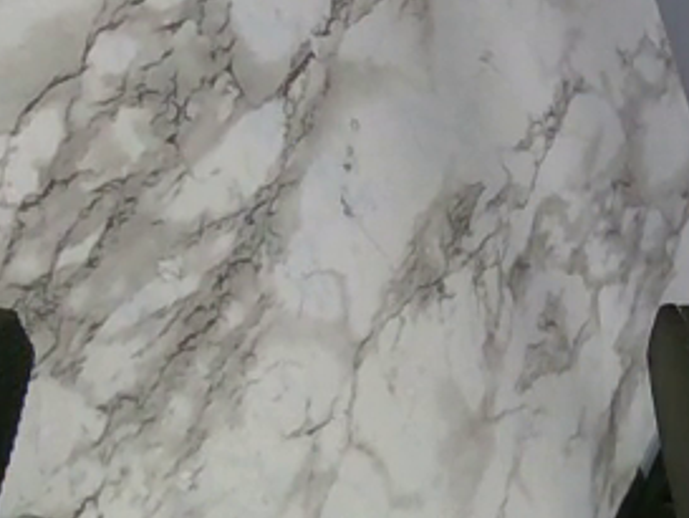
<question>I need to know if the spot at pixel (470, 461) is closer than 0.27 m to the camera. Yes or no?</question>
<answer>no</answer>
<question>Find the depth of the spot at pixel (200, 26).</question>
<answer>0.383 m</answer>
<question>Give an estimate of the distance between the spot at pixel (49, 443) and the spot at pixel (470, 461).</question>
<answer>0.227 m</answer>
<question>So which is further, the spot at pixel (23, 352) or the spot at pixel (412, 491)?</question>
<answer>the spot at pixel (412, 491)</answer>
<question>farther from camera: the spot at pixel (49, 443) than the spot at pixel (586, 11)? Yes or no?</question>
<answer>no</answer>
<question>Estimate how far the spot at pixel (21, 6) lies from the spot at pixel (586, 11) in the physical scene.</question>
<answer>0.406 m</answer>
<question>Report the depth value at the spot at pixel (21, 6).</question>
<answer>0.325 m</answer>
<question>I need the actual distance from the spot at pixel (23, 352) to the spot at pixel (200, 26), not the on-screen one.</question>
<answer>0.247 m</answer>
